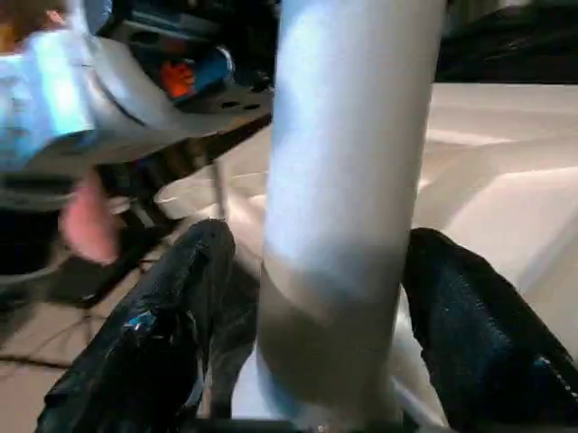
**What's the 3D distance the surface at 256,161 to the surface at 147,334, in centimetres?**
46.2 cm or so.

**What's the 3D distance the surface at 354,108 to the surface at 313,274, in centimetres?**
3.8 cm or so.

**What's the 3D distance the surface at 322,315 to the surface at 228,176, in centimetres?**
43.7 cm or so.

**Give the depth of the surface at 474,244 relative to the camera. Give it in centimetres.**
Looks like 27.6 cm.

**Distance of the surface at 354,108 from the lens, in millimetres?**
Roughly 75 mm.

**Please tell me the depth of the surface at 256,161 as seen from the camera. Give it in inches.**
The surface at 256,161 sits about 20.1 in away.

